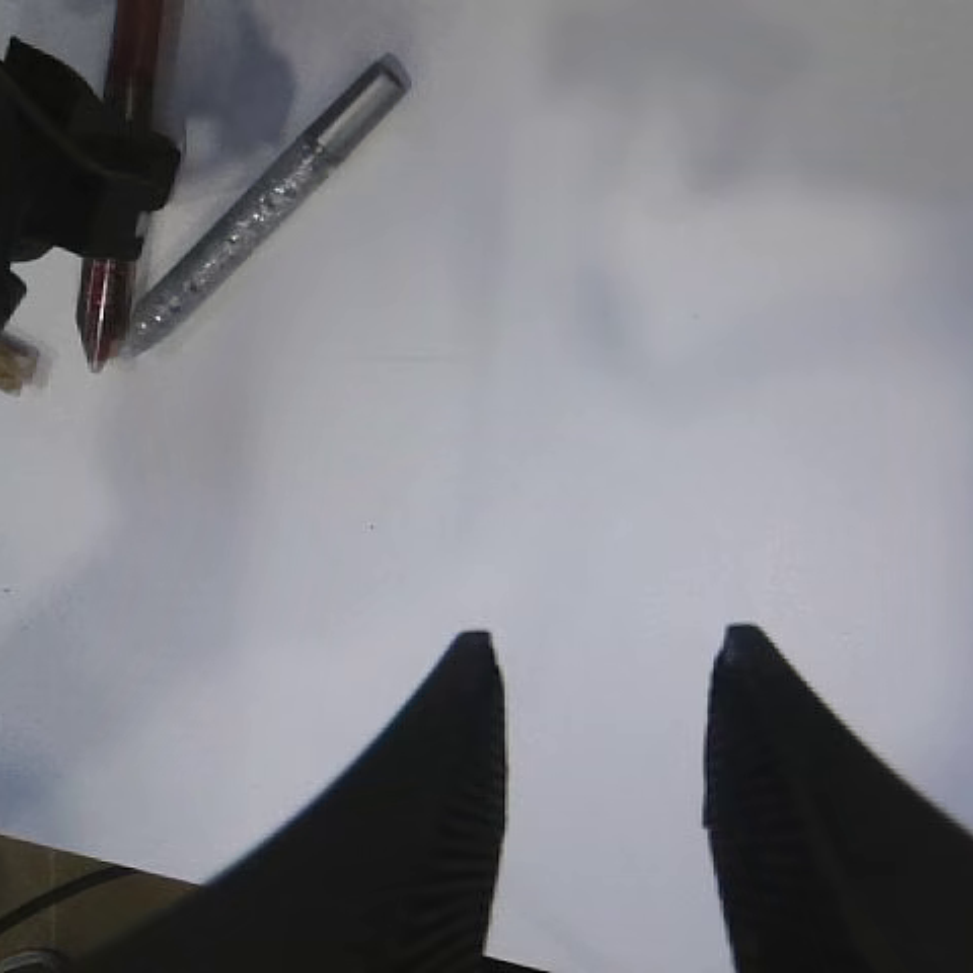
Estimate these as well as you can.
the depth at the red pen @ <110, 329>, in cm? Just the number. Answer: 33.4
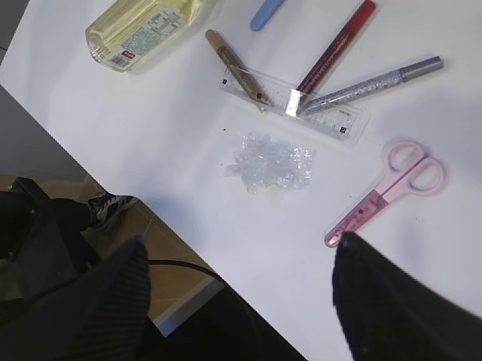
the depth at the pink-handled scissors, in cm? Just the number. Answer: 33.0
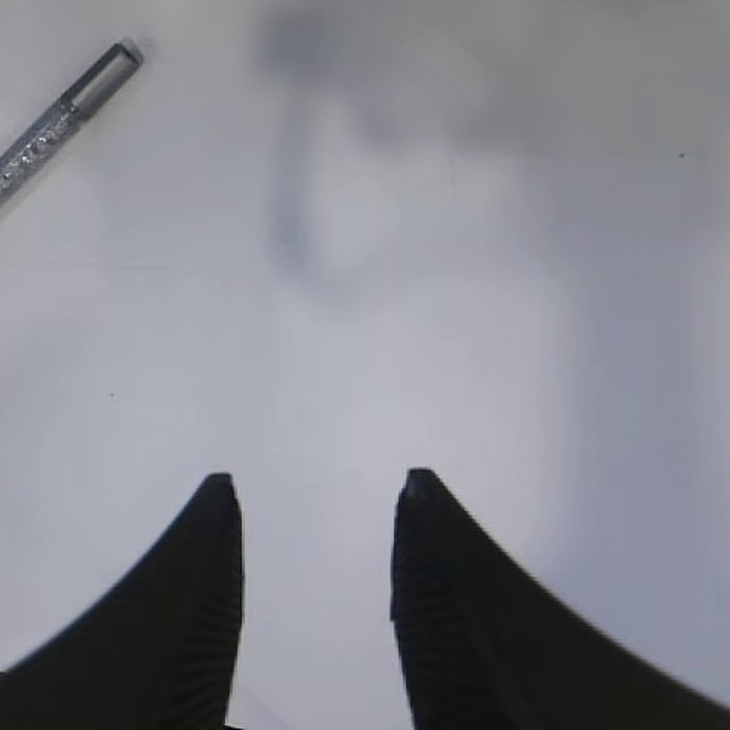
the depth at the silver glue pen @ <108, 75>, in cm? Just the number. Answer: 30.1
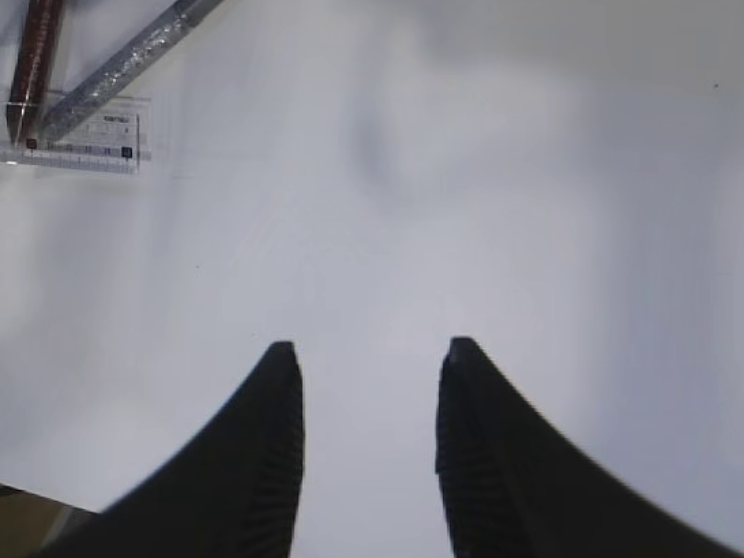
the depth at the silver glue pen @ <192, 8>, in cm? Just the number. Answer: 30.9
